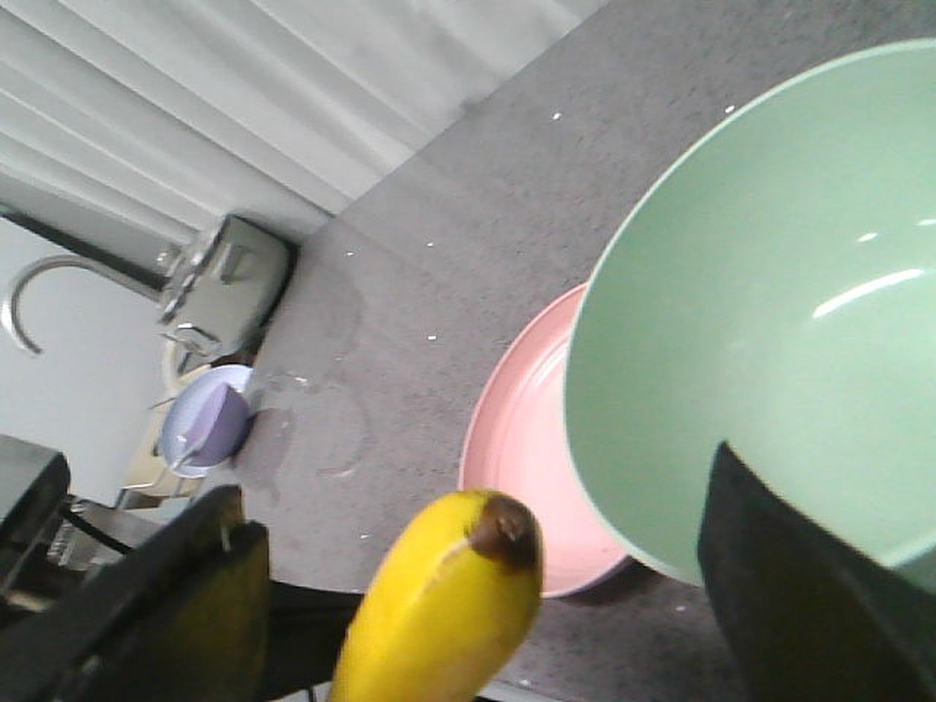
1. The plate at (x=521, y=438) is fixed. To meet it, should the bowl at (x=759, y=293) go farther from the camera or closer to the camera? Reply with one of those two words.
Farther.
2. In the picture, do the jaws of the gripper sit to the left or to the right of the plate at (x=521, y=438)?
Left.
3. Using the plate at (x=521, y=438) as the anchor, say whether the bowl at (x=759, y=293) is right or left of it in the image.
Right.
4. Ignoring horizontal offset, is the bowl at (x=759, y=293) down or up from the plate at (x=521, y=438) in the frame?
Up.
